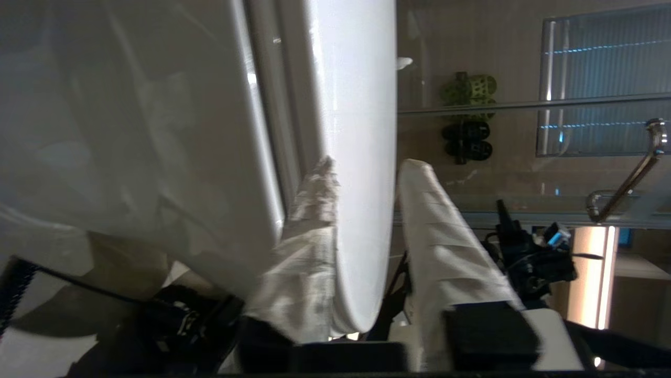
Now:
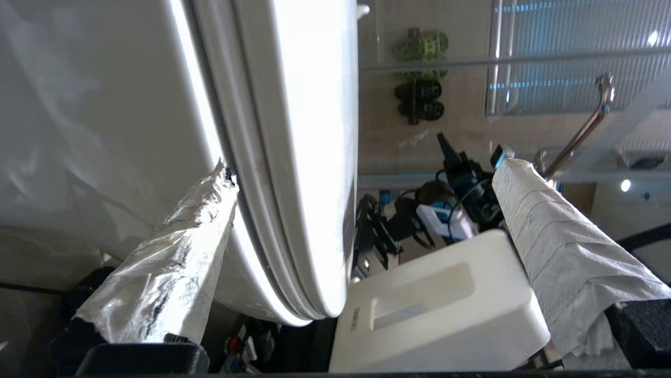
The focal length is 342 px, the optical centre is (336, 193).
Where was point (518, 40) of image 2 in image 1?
[571, 81]
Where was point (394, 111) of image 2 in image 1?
[441, 150]
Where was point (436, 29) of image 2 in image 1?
[485, 73]
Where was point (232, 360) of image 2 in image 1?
out of view
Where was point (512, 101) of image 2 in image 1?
[566, 142]
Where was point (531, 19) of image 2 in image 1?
[584, 61]
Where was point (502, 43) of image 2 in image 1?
[554, 85]
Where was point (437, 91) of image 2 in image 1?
[485, 131]
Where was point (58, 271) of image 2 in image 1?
[138, 284]
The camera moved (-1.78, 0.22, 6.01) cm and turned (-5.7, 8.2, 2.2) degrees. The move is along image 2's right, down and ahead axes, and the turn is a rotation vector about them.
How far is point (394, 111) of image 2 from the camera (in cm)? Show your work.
Match in image 1: (441, 150)
Lens distortion: small
Without the rotation = (441, 150) rotated by (5.7, -8.2, -2.2) degrees = (388, 114)
Parallax in x = 388 - 394 = -6 px, too small to triangulate
Estimated depth ≈ 174.7 cm
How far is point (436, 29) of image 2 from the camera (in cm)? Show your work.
Match in image 1: (485, 73)
Lens distortion: small
Without the rotation = (485, 73) rotated by (5.7, -8.2, -2.2) degrees = (429, 36)
Parallax in x = 429 - 436 = -7 px, too small to triangulate
Estimated depth ≈ 159.7 cm
